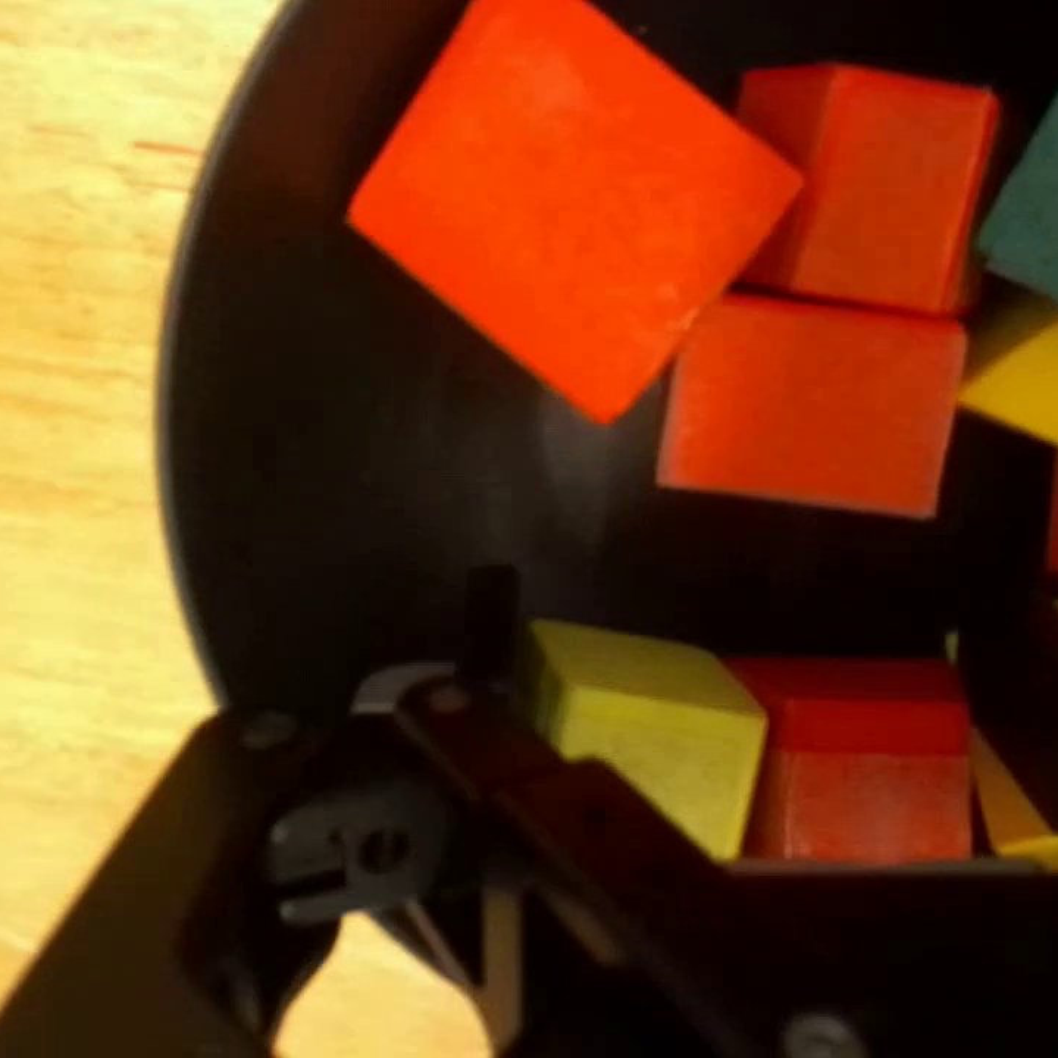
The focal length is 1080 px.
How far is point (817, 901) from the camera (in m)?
0.089
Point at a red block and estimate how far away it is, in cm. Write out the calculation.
Position in the image: (816, 384)
Endpoints: (671, 385), (951, 421)
Apparent size = √((951 − 671)² + (421 − 385)²) = 282 px
Actual size ≈ 3.5 cm
Distance = focal length × actual size / apparent size = 1080 × 3.5 / 282 = 13.4 cm
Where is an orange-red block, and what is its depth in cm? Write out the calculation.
Position in the image: (575, 200)
Endpoints: (426, 81), (705, 304)
Apparent size = √((705 − 426)² + (304 − 81)²) = 357 px
Actual size ≈ 4.1 cm
Distance = focal length × actual size / apparent size = 1080 × 4.1 / 357 = 12.4 cm
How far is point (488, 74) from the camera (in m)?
0.122
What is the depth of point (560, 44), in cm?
12.1
